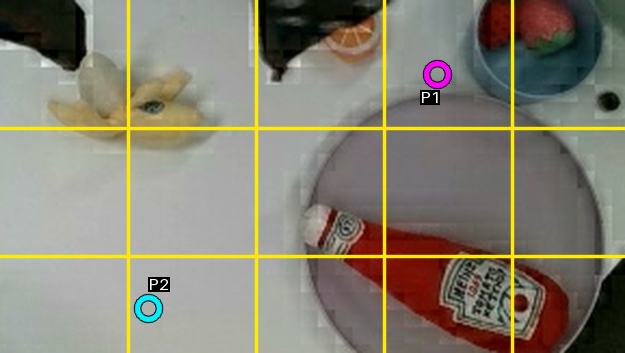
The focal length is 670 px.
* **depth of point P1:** 57.6cm
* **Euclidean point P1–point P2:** 32.6cm
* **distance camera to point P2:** 59.2cm
